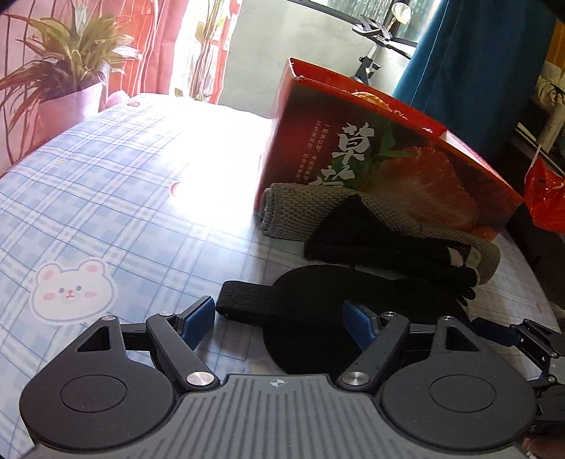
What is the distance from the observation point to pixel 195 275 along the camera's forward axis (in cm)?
17.9

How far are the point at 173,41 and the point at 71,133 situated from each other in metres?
0.368

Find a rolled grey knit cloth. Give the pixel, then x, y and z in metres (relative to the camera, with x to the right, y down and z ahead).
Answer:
[292, 208], at (0.011, -0.023, 0.197)

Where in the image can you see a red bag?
(544, 197)

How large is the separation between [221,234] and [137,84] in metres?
0.445

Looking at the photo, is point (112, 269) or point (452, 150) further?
point (452, 150)

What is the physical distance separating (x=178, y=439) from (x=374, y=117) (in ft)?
0.710

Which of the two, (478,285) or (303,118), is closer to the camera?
(303,118)

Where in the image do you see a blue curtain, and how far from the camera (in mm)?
(476,71), 342 mm

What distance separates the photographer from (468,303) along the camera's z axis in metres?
0.249

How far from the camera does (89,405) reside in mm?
41

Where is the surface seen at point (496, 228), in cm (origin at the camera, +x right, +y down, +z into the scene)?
(27.5, -1.4, 24.9)

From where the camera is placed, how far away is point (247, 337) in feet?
0.507

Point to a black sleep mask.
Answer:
(317, 303)

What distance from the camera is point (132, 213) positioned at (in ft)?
0.658

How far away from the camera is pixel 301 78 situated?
16.4 cm

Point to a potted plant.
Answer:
[59, 77]

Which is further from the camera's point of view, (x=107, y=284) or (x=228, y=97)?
(x=228, y=97)

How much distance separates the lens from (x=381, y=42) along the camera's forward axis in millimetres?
1212

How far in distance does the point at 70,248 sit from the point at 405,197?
29.0cm

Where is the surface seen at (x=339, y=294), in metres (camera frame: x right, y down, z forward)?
(0.042, 0.038, 0.174)

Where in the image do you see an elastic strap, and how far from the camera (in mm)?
[244, 307], 152 mm

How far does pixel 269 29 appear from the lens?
4.716ft
